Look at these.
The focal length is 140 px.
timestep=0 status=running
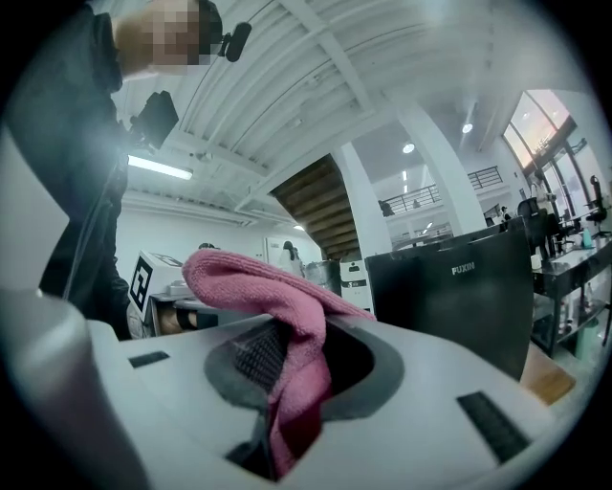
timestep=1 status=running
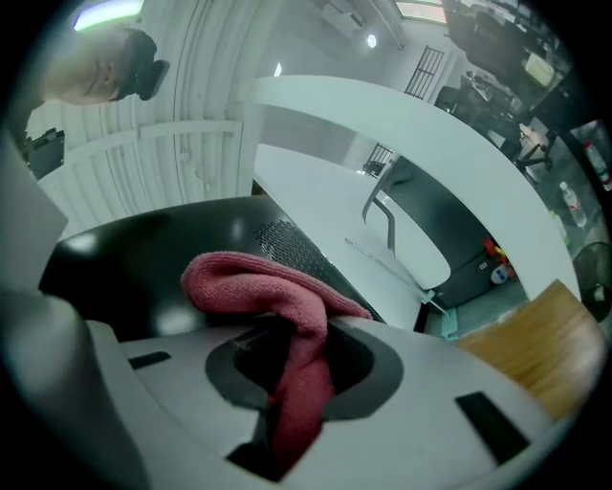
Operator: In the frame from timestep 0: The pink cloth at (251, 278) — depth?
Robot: about 0.08 meters
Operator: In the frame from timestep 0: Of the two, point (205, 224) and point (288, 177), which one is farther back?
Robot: point (205, 224)
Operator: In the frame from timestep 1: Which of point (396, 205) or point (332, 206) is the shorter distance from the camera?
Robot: point (396, 205)
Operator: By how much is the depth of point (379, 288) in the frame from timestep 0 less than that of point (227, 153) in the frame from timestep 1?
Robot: 1.13 meters
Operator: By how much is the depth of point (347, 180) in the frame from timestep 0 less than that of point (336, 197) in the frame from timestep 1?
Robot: 0.30 meters
